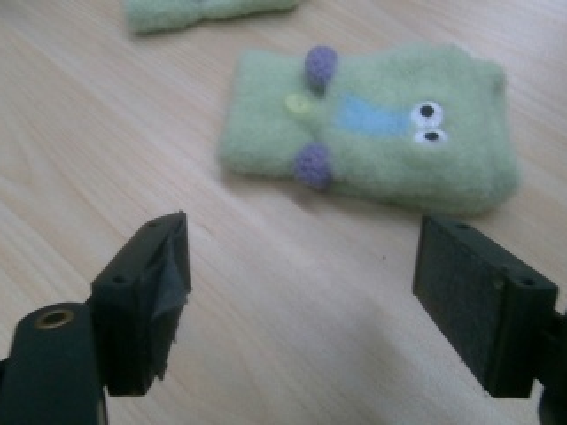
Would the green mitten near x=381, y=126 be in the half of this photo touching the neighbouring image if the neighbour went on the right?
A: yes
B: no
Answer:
A
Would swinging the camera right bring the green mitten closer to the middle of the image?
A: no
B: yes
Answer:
B
